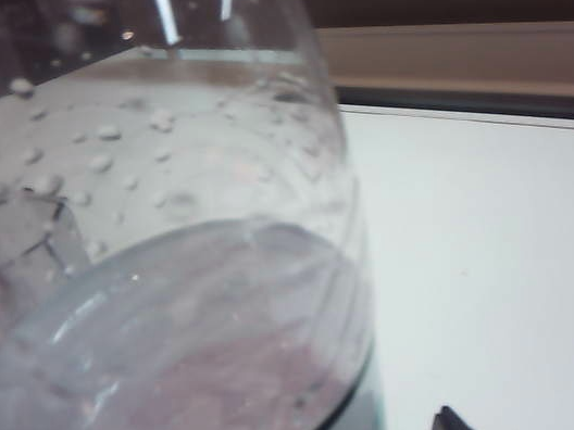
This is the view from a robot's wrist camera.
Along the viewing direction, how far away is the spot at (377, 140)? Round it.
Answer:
Close to 44 cm.
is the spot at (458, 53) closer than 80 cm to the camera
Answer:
Yes
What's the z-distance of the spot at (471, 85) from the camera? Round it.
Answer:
Around 51 cm.
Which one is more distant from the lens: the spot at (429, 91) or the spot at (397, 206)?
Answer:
The spot at (429, 91) lies farther out.
